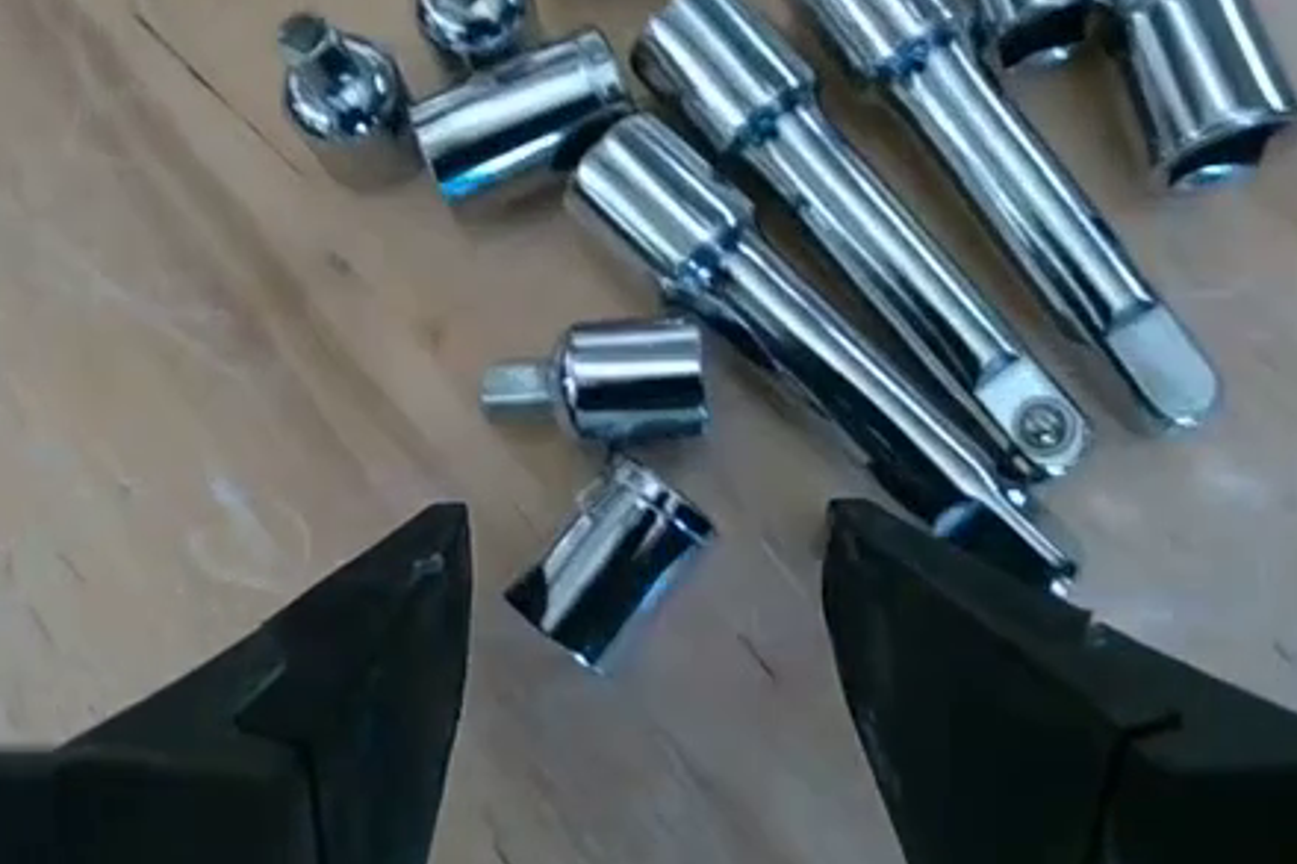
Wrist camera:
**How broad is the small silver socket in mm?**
13 millimetres

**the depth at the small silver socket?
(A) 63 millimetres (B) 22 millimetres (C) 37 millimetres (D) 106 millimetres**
D

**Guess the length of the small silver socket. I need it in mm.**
21 millimetres

